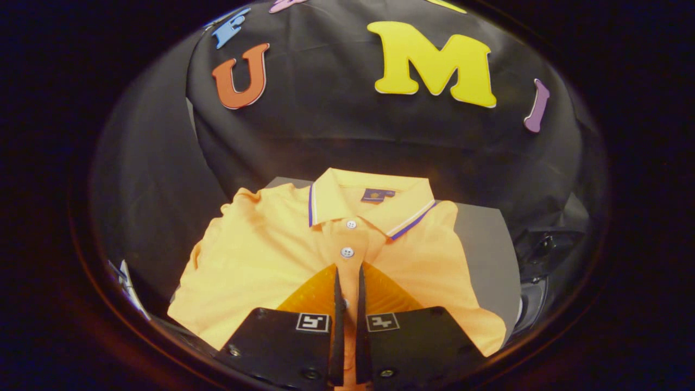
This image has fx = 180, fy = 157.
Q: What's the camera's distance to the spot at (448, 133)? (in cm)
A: 41.5 cm
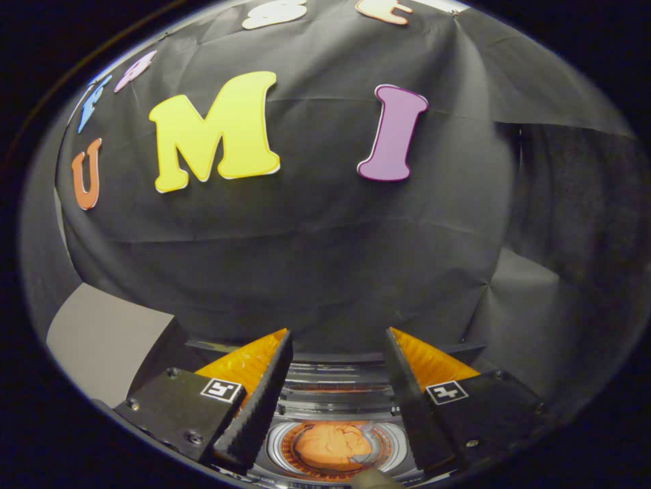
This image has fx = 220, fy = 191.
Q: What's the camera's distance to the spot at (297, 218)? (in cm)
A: 52.7 cm
